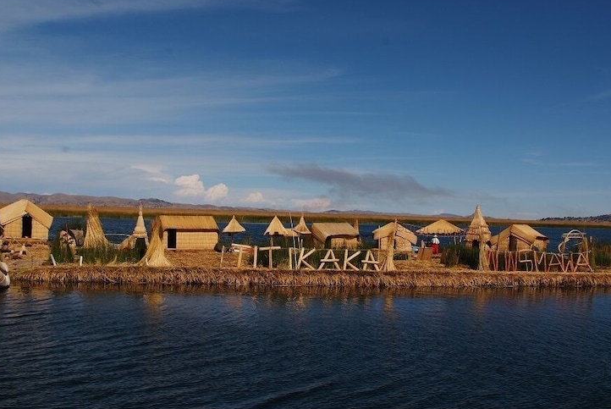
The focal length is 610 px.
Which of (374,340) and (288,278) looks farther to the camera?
(288,278)

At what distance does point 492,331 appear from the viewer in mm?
22029

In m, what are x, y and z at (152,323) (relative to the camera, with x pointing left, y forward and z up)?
(5.32, 21.40, -4.17)

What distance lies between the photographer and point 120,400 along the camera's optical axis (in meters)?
13.9

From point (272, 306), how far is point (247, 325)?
3.88 m

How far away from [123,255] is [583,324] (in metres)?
22.9

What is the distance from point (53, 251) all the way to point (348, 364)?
21.3m

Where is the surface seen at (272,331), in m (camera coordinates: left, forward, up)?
(1.11, 20.86, -4.35)

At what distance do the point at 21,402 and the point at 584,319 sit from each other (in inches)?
839

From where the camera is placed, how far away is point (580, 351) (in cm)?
1977

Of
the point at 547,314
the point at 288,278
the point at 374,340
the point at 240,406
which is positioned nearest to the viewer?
the point at 240,406

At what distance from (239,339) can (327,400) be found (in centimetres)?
587

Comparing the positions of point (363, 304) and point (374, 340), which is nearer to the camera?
point (374, 340)

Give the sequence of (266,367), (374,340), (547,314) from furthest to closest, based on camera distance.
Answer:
(547,314), (374,340), (266,367)

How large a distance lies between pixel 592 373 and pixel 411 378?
5543mm

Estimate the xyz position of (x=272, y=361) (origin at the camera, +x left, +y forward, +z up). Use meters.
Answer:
(0.92, 17.33, -4.46)

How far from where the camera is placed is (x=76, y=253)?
1318 inches

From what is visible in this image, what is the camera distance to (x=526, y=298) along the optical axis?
98.9ft

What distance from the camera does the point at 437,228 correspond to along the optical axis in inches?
1881

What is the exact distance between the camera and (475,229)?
44.0 metres

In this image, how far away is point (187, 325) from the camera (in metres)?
21.4

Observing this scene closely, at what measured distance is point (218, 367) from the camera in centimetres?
1661

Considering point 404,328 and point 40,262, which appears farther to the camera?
point 40,262
